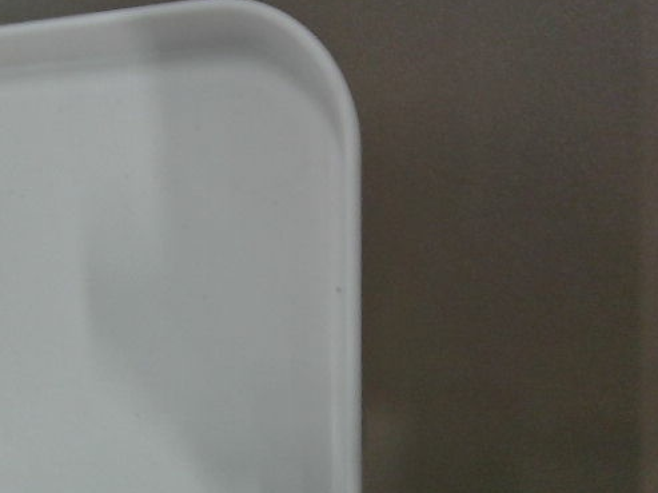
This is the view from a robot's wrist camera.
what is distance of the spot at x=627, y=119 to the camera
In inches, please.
6.5 inches
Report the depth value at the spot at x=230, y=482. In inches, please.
7.2 inches
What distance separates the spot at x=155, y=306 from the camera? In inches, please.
7.3 inches
